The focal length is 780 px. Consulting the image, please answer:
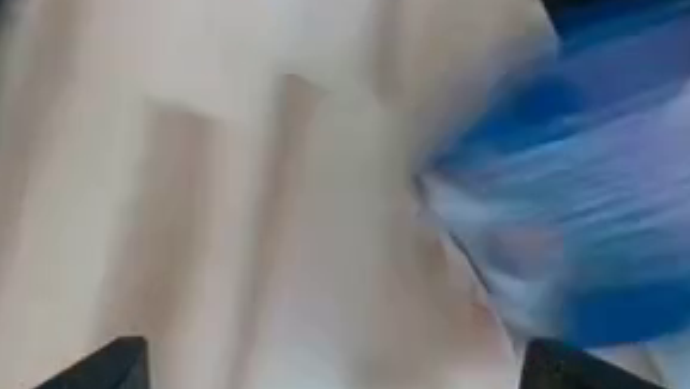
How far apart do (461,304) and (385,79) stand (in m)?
0.090

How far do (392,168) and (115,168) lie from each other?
101 millimetres

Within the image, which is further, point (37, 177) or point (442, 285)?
point (442, 285)

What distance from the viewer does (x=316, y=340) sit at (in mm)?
260

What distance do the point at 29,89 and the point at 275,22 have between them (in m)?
0.094

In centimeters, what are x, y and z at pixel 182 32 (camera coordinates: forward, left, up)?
(27.9, 5.9, 5.9)

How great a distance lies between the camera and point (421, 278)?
0.923 feet

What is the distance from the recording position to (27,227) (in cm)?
23.8

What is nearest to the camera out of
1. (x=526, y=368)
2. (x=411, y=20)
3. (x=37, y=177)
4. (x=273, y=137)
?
(x=526, y=368)

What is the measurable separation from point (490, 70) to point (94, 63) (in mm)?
157

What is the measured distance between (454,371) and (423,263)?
0.040m

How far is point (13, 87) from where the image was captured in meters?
0.251

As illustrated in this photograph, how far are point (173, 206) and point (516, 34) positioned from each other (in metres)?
0.165

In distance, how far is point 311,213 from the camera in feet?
0.900

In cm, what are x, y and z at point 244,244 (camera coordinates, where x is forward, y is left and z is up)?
(26.2, 3.5, -1.7)

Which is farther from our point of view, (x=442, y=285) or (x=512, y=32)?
(x=512, y=32)

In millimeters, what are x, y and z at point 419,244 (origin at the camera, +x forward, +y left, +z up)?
(285, -26, -19)

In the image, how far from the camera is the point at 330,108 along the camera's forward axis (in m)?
0.290

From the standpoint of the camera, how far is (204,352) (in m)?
0.246

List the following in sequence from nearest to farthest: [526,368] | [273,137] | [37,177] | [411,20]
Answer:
[526,368] → [37,177] → [273,137] → [411,20]

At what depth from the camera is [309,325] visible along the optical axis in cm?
26.1

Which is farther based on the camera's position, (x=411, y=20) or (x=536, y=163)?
(x=411, y=20)

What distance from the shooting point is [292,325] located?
0.259 meters
